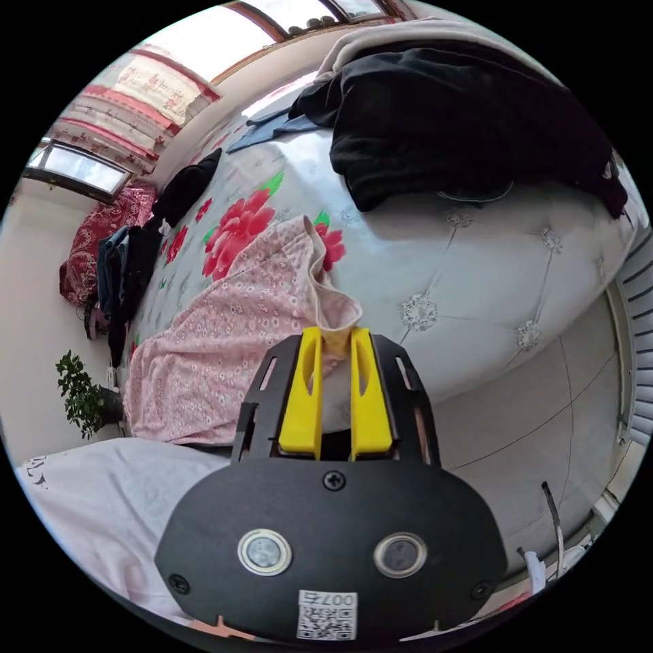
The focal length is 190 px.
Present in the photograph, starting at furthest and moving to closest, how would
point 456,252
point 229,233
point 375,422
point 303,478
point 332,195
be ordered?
point 229,233
point 332,195
point 456,252
point 375,422
point 303,478

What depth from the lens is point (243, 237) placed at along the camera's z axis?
254 millimetres

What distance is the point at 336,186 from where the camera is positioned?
7.68 inches

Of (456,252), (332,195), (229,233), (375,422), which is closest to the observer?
(375,422)

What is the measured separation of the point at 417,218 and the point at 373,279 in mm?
77

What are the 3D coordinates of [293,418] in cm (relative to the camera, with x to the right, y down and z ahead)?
(-1.3, 3.2, 6.8)

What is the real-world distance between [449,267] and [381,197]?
0.312 ft

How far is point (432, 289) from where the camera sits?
0.139 metres

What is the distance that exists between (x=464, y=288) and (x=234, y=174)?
1.759 feet

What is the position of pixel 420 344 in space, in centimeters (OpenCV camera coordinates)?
(7.2, 0.8, 13.8)

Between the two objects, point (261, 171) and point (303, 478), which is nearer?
point (303, 478)

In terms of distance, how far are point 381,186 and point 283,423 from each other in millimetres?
196

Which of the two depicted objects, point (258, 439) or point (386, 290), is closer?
point (258, 439)

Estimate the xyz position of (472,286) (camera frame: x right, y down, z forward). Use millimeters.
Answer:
(116, -38, 125)

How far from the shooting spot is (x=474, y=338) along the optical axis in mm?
121

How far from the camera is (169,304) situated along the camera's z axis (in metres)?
0.351

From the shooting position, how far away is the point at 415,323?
5.56 inches

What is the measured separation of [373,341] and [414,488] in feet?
0.245

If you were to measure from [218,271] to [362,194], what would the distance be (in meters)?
0.244

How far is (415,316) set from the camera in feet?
0.465

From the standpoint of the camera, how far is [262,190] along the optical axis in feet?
0.854

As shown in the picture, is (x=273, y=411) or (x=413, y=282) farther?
(x=413, y=282)

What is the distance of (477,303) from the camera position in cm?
12.2
